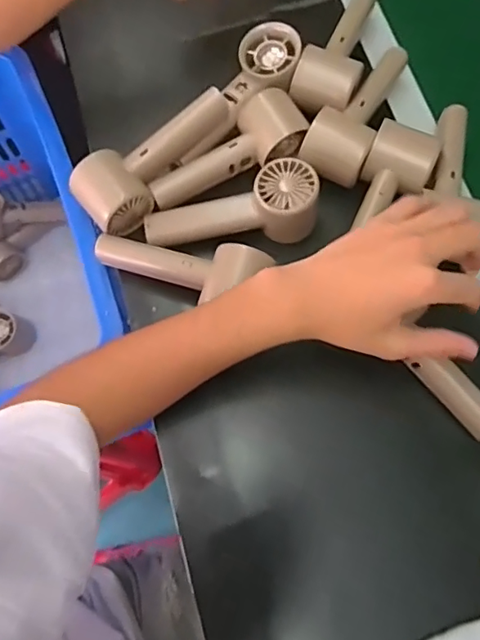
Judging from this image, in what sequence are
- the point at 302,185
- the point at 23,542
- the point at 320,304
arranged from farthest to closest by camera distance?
the point at 302,185
the point at 320,304
the point at 23,542

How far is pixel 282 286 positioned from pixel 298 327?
0.030m

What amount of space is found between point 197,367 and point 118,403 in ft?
0.206

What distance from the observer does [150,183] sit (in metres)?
0.479

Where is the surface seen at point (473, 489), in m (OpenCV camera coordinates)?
(0.201, 0.146, 0.451)

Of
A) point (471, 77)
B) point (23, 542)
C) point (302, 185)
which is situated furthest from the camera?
point (471, 77)

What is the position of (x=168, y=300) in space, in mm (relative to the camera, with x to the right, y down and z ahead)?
(-65, -18, 471)

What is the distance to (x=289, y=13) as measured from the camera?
0.571 meters

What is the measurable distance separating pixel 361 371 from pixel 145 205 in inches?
10.79

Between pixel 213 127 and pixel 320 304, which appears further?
pixel 213 127

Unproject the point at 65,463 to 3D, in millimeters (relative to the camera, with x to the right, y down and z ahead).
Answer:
(-107, 88, 315)

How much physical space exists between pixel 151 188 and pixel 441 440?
1.160 ft

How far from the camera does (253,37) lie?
492mm

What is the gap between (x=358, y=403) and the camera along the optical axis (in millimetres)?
544

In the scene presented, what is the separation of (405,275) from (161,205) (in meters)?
0.244

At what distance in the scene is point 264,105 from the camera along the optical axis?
0.479m

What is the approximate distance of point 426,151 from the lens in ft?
1.492

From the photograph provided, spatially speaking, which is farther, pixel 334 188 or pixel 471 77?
pixel 471 77

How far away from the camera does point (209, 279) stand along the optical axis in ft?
1.424

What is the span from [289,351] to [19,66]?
43.3cm

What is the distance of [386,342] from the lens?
0.360 metres

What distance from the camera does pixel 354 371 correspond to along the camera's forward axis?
21.56 inches
